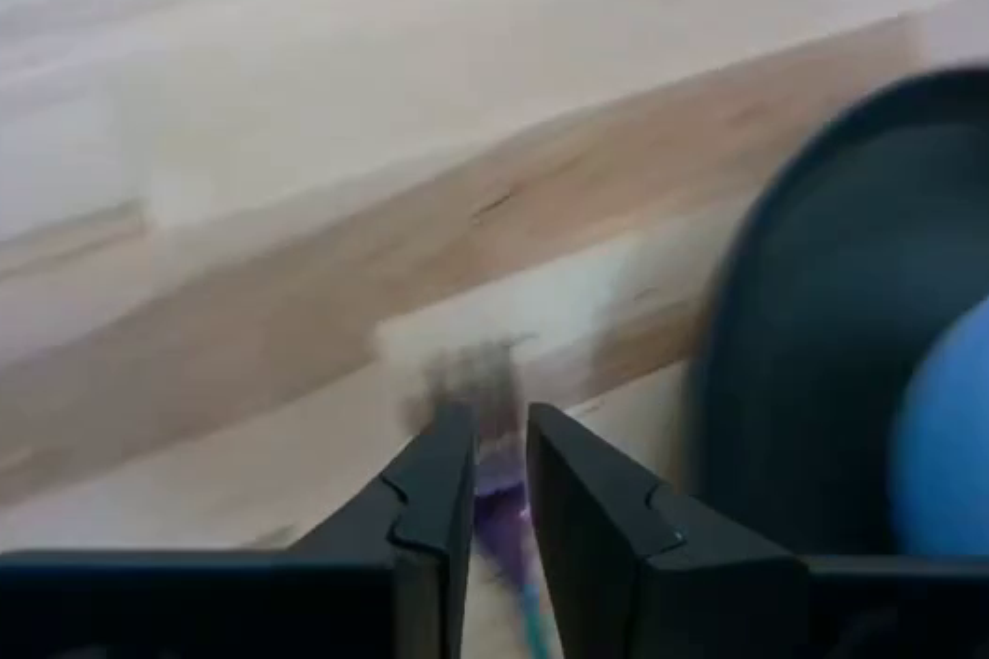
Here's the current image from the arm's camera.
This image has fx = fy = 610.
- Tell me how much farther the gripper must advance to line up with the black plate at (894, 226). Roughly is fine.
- 112 millimeters
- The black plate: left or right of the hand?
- right
